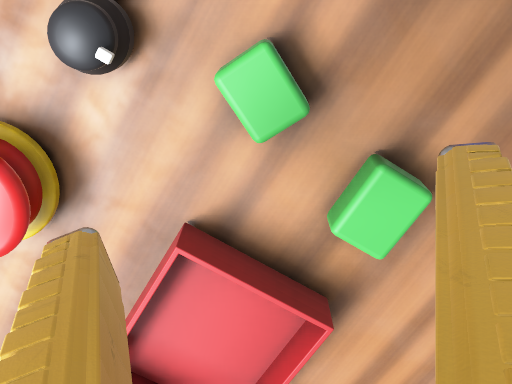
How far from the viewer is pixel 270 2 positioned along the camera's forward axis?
0.260 metres

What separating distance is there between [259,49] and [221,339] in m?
0.215

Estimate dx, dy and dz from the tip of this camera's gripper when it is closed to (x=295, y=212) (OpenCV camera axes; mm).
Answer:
(22, 3, 141)

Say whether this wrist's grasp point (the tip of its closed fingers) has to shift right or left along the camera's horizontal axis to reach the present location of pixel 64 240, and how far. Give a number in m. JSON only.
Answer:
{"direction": "left", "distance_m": 0.071}

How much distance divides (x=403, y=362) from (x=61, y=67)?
323 millimetres

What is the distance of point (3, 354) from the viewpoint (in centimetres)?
10.0

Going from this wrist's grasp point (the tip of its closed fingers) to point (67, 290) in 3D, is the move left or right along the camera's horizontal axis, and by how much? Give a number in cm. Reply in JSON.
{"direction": "left", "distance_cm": 5.6}

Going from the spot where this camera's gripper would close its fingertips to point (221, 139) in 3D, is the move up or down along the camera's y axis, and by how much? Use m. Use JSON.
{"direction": "up", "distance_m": 0.044}

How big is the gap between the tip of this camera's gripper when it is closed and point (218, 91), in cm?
13.6

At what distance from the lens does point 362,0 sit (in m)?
0.259

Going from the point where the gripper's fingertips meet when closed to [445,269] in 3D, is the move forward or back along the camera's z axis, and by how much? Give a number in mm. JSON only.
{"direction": "back", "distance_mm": 74}

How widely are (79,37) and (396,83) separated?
7.16 inches

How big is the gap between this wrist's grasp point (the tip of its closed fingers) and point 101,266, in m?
0.060

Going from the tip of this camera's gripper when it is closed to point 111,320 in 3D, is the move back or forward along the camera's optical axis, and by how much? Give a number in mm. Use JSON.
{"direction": "back", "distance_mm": 43}

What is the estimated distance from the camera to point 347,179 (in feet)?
0.983

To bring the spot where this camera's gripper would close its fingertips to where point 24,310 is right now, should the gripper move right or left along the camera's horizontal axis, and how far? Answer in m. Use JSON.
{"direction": "left", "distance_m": 0.064}

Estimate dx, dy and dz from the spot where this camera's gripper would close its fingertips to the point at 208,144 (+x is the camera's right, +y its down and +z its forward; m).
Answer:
(-0.035, -0.041, 0.124)

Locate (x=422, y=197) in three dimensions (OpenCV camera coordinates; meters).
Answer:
(0.100, 0.003, 0.274)

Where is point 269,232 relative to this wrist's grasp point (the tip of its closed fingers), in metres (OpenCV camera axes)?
(0.004, 0.017, 0.147)

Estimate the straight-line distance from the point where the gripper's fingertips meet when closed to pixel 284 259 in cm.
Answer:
16.0
